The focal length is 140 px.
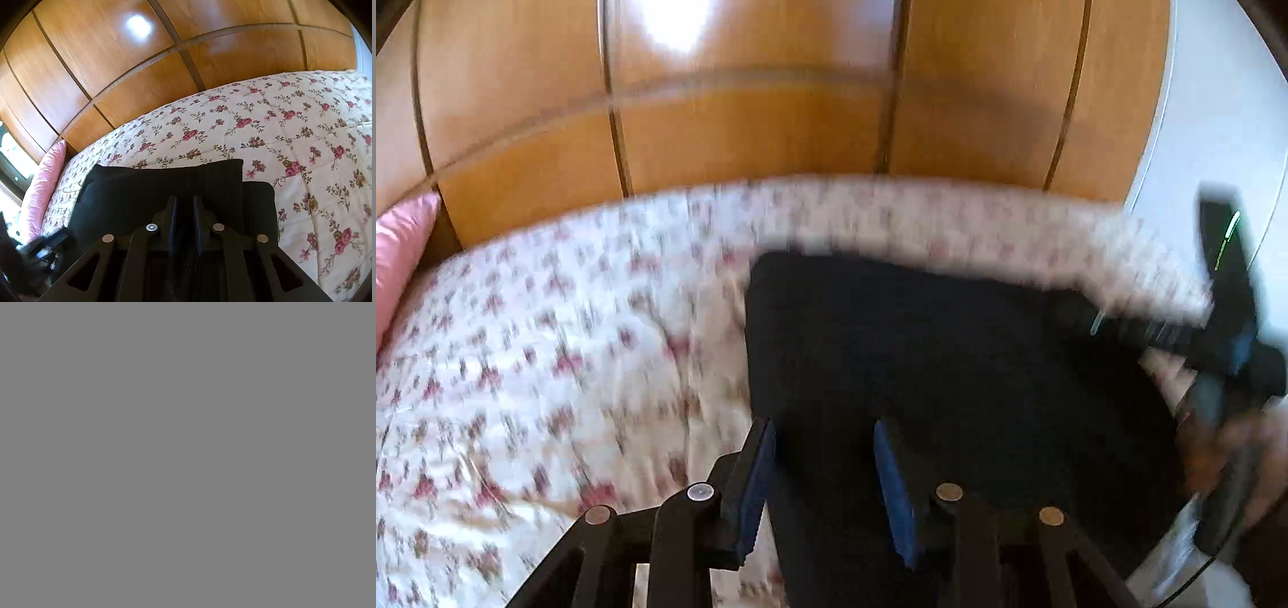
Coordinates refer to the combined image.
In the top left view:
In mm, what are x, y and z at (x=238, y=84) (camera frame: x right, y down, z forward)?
(139, -202, 320)

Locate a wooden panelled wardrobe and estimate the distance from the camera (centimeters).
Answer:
[139, 74], 37.1 centimeters

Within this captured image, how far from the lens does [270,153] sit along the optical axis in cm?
16.8

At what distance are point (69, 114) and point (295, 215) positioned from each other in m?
0.793

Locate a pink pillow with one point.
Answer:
(44, 185)

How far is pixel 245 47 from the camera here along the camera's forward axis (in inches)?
10.79

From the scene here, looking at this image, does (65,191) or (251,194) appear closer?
(251,194)

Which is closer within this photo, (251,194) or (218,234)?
(218,234)

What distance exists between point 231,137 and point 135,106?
383mm

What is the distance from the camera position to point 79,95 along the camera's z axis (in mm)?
411

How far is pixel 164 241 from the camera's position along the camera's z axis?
0.201 feet

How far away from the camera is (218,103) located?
0.290 m

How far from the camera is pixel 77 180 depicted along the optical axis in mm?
399

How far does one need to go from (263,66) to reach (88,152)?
0.707m

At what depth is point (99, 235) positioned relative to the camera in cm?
13.6

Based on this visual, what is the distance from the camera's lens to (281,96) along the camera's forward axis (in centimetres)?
22.5

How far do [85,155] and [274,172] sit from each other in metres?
0.649

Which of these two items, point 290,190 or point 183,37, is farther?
point 183,37

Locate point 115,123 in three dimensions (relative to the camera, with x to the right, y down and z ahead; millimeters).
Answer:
(-284, -150, 521)
